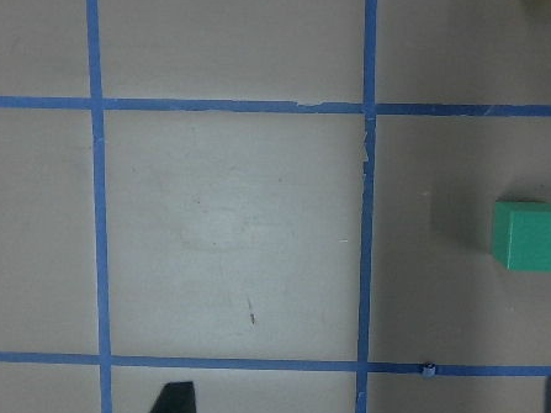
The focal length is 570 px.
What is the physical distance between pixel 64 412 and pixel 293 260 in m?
0.269

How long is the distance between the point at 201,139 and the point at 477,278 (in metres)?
0.278

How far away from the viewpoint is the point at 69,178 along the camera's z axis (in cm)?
53.0

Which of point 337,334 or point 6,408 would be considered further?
point 6,408

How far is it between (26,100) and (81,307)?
195mm

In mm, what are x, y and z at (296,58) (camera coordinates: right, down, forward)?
(18, -128, 489)

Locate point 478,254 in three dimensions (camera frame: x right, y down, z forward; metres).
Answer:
(0.184, 0.044, 0.504)

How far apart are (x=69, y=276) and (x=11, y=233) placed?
0.065 metres

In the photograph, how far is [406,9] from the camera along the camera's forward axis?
0.471m

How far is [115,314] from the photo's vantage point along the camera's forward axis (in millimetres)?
551

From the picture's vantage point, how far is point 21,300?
557 millimetres

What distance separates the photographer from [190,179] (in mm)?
519

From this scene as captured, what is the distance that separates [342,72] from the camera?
48.7 centimetres

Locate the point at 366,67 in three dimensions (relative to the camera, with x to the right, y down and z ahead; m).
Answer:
(0.079, -0.120, 0.484)

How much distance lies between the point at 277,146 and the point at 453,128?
0.155m

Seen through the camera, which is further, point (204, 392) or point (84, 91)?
point (204, 392)

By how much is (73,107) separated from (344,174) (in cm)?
24.7

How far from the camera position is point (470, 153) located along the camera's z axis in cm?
48.8

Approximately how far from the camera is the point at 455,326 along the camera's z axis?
51.9cm

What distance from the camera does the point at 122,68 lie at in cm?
50.6

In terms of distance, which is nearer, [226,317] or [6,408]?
[226,317]
